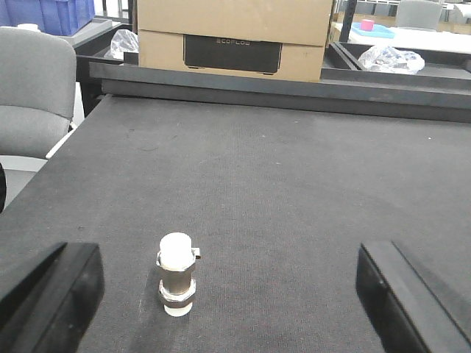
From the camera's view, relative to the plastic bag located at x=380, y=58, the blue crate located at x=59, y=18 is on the left.
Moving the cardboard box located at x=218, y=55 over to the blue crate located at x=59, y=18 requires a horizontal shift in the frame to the left.
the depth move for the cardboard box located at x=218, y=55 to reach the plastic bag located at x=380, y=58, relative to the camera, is farther
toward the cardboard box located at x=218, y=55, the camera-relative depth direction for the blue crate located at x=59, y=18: closer
